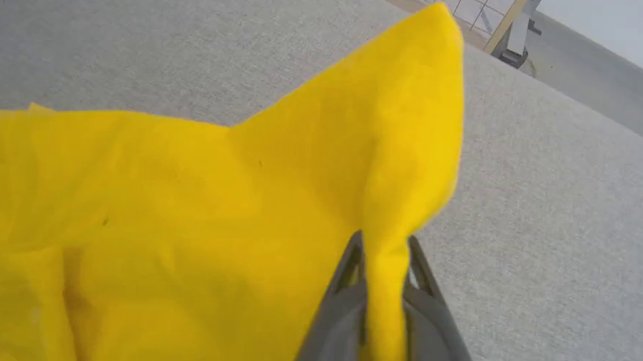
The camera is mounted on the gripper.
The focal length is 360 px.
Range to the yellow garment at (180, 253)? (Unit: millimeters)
roughly 154 millimeters
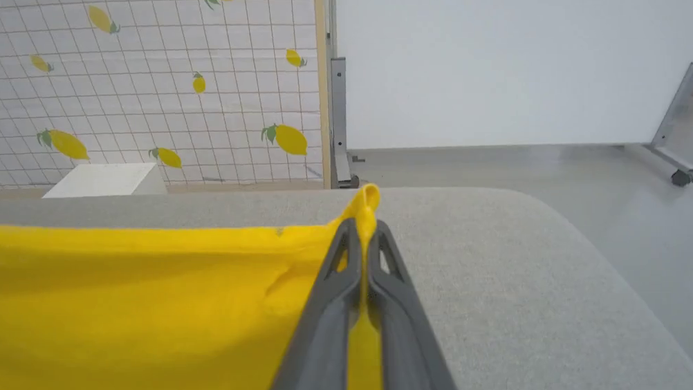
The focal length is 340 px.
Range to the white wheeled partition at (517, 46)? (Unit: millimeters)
roughly 976 millimeters
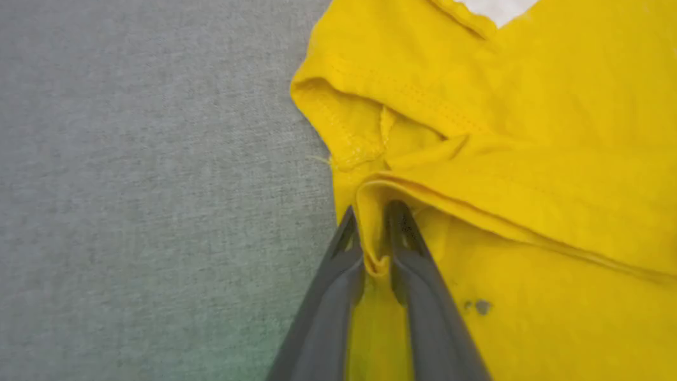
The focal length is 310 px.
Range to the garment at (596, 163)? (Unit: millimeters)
roughly 96 millimeters
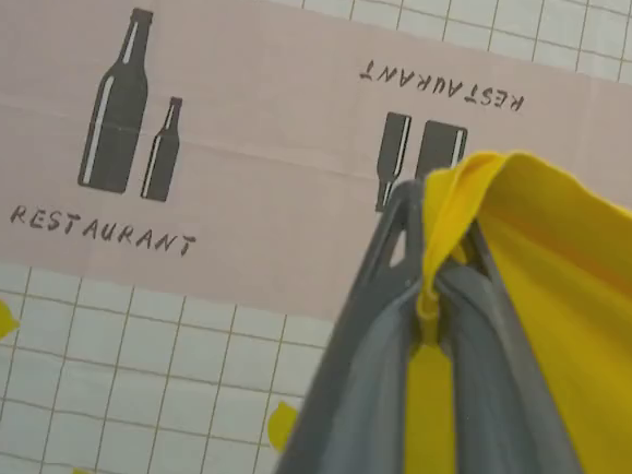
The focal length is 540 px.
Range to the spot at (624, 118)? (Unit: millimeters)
roughly 393 millimeters
